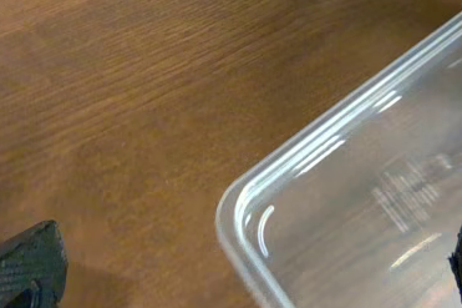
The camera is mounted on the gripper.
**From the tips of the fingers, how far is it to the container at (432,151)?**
around 0.235 m

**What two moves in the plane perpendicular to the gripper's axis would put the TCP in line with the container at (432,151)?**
0.124 m right, 0.092 m down

